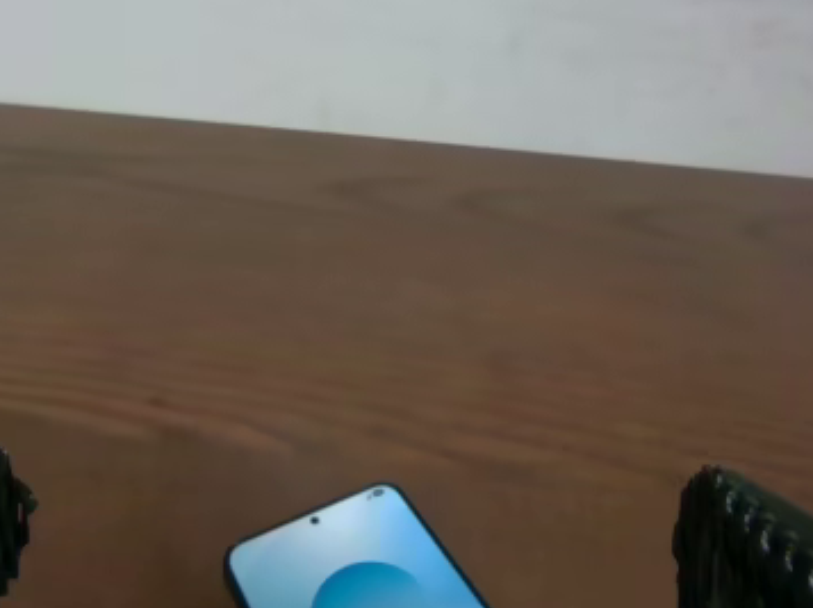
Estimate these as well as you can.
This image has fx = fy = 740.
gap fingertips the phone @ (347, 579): 18.6 cm.
